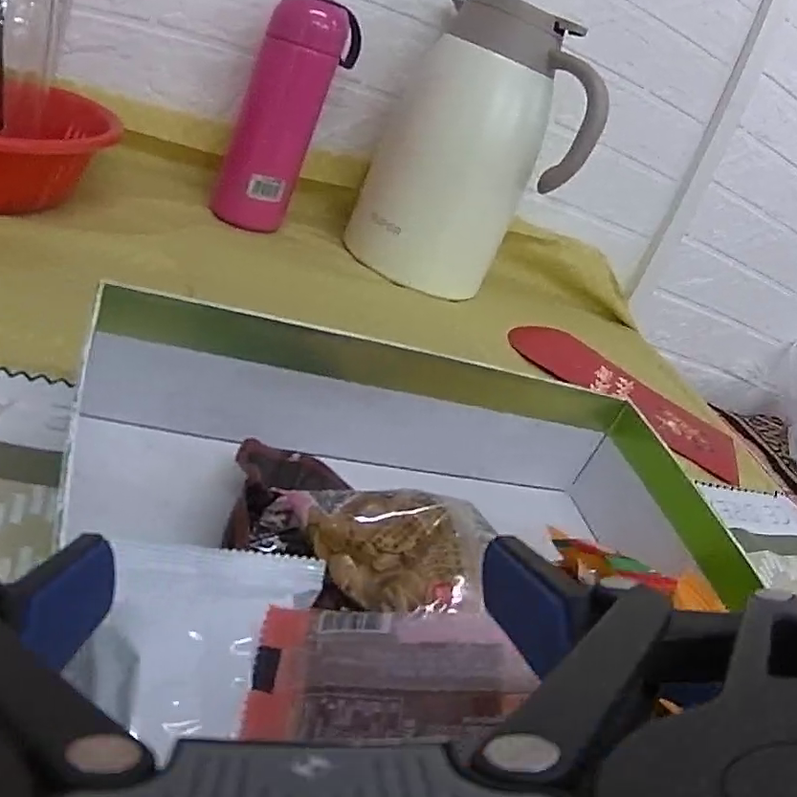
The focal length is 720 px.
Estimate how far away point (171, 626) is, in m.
0.189
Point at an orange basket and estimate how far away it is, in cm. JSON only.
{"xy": [3, 147], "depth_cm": 39.3}
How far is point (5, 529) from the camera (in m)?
0.240
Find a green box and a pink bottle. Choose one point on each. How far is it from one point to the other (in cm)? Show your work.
Green box: at (658, 451), depth ≈ 33.3 cm
Pink bottle: at (283, 111), depth ≈ 53.2 cm
Difference in the image plane ≈ 31.6 cm
Depth difference = 53.2 - 33.3 = 19.9 cm
Total distance = √(difference in the image plane² + depth difference²) = √(31.6² + 19.9²) = 37.3 cm
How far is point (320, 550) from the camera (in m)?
0.235
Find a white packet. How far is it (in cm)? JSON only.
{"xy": [197, 627], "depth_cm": 19.1}
